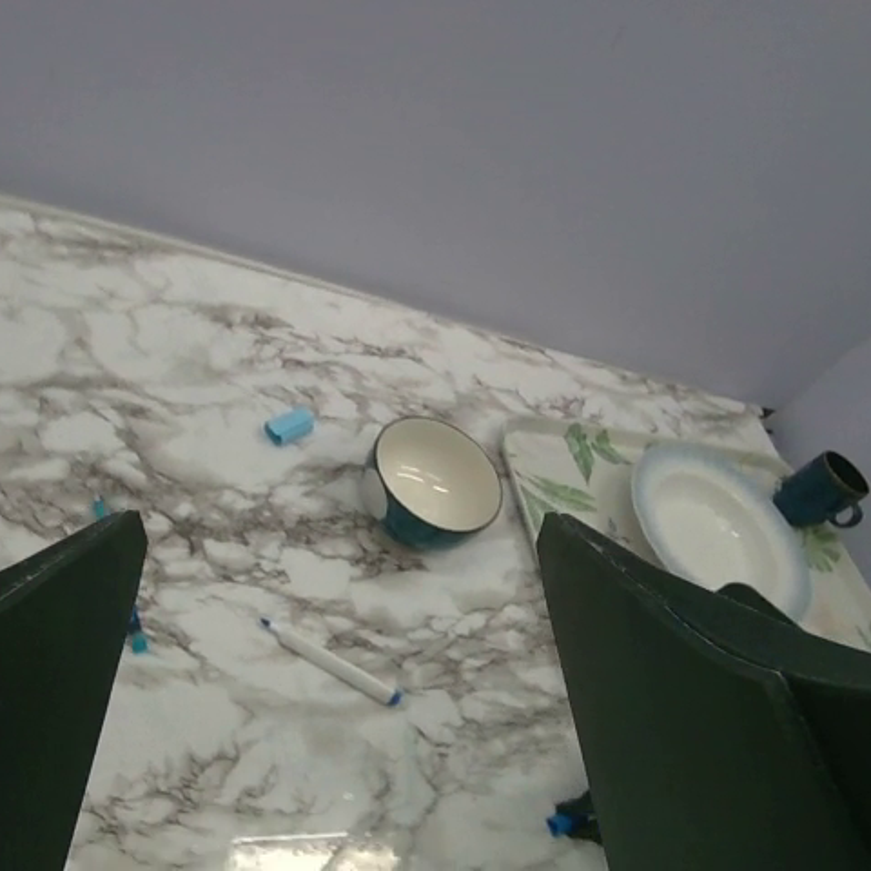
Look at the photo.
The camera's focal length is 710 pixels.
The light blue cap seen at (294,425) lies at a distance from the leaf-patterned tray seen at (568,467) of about 29.8 cm.
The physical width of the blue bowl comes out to 11.0 cm.
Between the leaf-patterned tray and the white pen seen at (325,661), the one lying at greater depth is the leaf-patterned tray.
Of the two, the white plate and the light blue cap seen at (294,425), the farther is the white plate.
